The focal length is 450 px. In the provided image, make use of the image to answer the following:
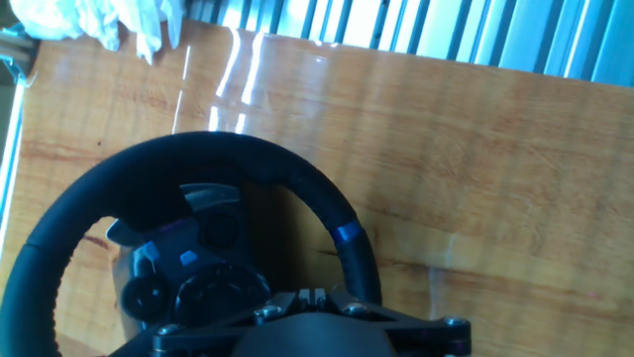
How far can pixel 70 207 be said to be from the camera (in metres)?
0.297

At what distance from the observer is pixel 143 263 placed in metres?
0.376

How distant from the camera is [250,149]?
35.7cm

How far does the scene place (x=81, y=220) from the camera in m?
0.300

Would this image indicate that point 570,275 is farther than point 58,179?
No

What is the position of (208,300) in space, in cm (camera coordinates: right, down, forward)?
(-8.4, 9.5, 33.9)

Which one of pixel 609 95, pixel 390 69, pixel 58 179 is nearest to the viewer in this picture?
pixel 609 95

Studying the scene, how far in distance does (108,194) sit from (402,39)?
12.37 inches

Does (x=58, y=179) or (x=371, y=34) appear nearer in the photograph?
(x=371, y=34)

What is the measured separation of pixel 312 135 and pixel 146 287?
0.238 meters

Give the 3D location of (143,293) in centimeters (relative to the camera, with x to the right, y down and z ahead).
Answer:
(-12.6, 8.4, 32.0)

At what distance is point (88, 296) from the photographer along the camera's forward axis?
59.3 centimetres

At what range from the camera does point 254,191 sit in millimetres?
448

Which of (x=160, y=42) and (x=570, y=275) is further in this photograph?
(x=160, y=42)

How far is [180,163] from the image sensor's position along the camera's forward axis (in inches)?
13.21

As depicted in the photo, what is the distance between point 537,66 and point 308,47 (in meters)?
0.230

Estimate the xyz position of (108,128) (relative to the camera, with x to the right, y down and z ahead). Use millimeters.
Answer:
(-272, -59, 578)

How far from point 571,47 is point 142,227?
39.8 cm

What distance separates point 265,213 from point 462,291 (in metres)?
0.211

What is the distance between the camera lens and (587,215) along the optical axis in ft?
1.317

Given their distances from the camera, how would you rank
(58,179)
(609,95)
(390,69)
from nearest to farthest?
(609,95)
(390,69)
(58,179)

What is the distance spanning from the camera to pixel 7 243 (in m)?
0.630

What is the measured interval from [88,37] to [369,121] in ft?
1.296
